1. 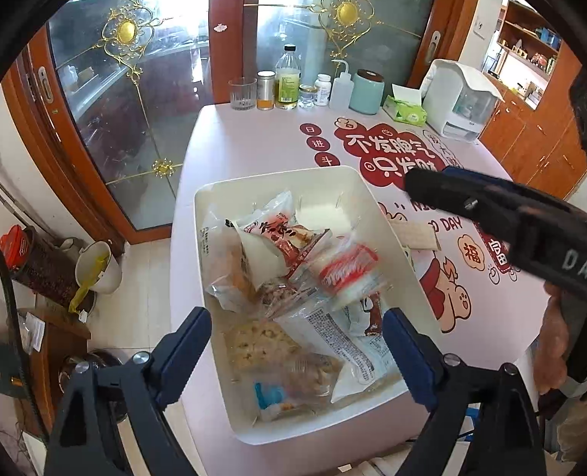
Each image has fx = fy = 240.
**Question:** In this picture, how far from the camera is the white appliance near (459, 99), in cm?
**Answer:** 52.5

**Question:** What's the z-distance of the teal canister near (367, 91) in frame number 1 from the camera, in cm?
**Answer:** 58.8

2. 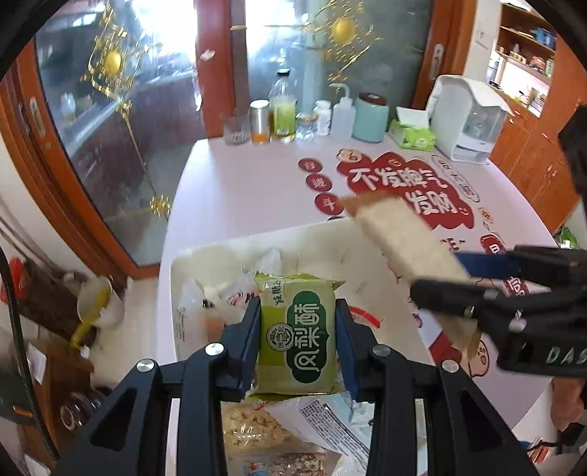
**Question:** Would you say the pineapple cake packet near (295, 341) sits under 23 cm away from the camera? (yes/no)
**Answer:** Yes

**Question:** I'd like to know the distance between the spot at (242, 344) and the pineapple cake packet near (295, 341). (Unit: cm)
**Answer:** 2.8

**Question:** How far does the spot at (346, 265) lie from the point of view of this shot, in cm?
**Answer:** 33.5

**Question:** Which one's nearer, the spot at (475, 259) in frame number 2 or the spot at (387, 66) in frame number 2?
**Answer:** spot at (475, 259) in frame number 2

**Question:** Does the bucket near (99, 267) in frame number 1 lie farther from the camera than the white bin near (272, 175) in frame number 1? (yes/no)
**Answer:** Yes

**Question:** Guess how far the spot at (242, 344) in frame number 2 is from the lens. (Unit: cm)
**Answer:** 7.8

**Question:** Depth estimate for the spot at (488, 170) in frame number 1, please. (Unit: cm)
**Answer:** 62.1

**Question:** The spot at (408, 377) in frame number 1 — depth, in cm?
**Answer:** 7.5

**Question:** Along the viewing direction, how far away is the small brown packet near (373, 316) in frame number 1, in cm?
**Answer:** 24.5

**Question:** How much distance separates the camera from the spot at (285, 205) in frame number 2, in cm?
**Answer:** 43.6

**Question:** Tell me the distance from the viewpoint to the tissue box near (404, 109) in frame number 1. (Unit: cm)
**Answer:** 62.3

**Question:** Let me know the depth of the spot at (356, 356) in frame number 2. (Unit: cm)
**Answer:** 7.1

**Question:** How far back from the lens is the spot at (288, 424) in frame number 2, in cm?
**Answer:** 17.1

